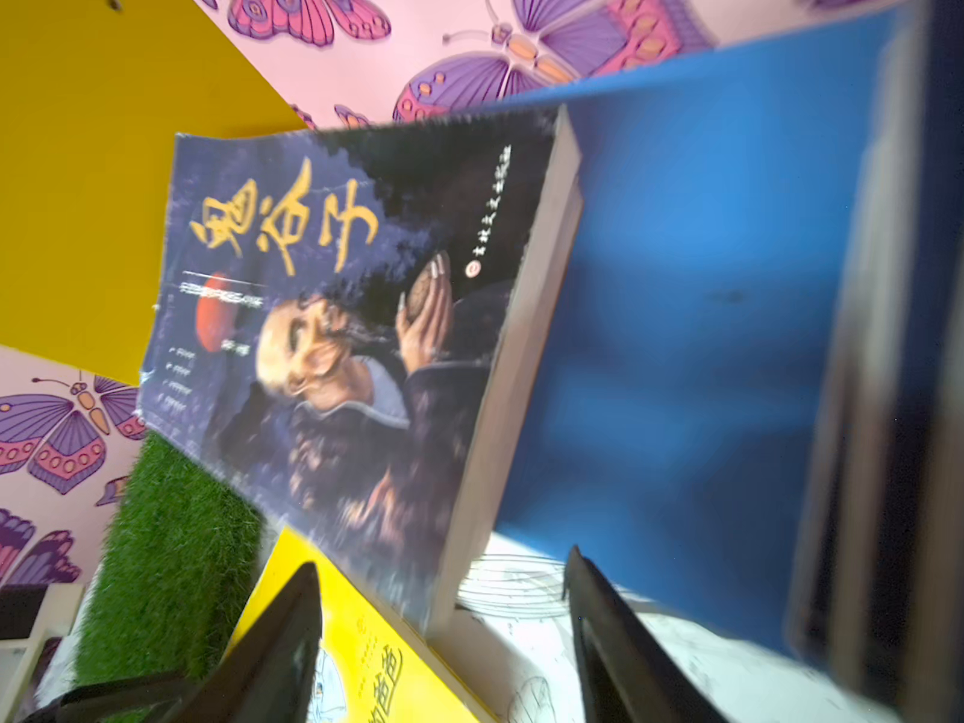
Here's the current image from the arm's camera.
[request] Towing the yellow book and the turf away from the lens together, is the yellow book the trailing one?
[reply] yes
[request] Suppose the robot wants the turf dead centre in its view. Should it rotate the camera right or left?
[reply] left
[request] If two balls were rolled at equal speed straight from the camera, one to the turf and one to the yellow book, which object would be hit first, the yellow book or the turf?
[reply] the yellow book
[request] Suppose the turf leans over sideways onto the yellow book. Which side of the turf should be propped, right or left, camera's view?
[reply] right
